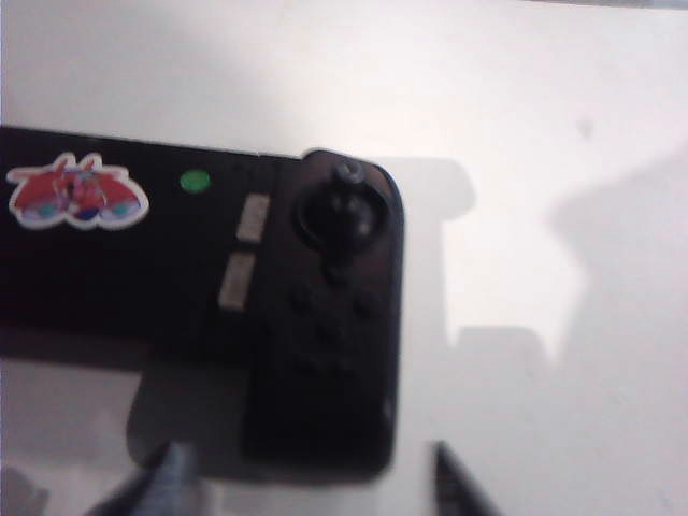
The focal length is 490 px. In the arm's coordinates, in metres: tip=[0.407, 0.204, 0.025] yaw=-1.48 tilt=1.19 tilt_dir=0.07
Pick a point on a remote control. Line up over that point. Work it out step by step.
Remote control: pixel (238, 260)
Spot straight below the gripper: (310, 487)
Gap right in the picture ≈ -0.027 m
Gap up in the picture ≈ 0.065 m
Picture right, in the arm's axes = (cos(yaw), sin(yaw)) = (cos(-1.48), sin(-1.48)) = (0.091, -0.996)
Picture up, in the arm's axes = (-sin(yaw), cos(yaw)) = (0.996, 0.091)
Move = gap right * picture right + gap up * picture up = -0.027 * (0.091, -0.996) + 0.065 * (0.996, 0.091) = (0.062, 0.033) m
Target = tip + move = (0.407, 0.204) + (0.062, 0.033) = (0.469, 0.237) m
Length of the move = sqrt(0.062^2 + 0.033^2) = 0.070 m
Lined up already (within 0.02 m)? 0.070 >= 0.02, so no
